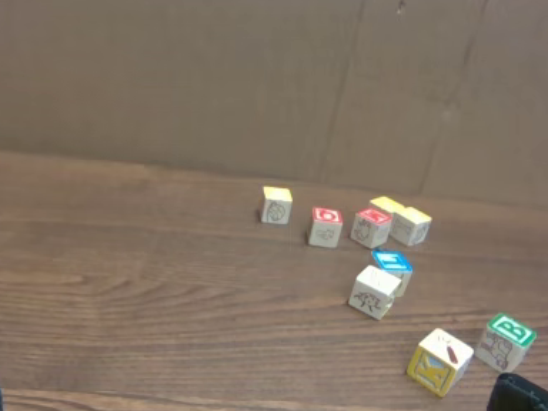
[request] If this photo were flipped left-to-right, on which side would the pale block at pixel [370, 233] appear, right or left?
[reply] left
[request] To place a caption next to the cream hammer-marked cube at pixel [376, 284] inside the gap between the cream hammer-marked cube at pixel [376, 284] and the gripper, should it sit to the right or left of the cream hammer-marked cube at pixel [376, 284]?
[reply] left
